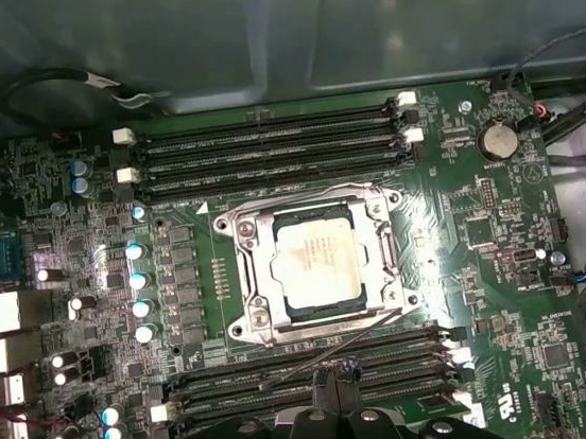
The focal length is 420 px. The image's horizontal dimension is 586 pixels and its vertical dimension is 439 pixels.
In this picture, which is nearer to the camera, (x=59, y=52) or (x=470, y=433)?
(x=470, y=433)

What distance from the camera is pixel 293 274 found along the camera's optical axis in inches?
8.58

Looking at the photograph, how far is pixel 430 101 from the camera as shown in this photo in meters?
0.241

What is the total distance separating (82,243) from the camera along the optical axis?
22.2cm

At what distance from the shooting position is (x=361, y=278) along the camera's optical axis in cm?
22.0

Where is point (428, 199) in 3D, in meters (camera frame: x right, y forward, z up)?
(0.076, 0.233, 0.011)

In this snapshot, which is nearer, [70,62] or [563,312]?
[70,62]

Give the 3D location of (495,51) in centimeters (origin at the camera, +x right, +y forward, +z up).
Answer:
(10.7, 21.7, 8.9)

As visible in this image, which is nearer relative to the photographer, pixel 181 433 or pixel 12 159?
pixel 181 433

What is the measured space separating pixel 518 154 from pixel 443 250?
74 mm

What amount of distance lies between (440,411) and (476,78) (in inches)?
7.43

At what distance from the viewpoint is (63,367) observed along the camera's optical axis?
0.677 feet

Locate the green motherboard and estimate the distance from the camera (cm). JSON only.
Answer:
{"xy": [482, 226], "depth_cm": 23.3}

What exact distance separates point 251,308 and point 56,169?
0.127m

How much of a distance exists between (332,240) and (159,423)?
0.399 feet

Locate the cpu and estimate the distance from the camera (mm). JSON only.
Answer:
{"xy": [313, 265], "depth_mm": 218}

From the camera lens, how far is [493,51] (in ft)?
0.710

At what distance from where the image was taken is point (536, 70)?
0.247 meters

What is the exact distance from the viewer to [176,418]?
0.664ft
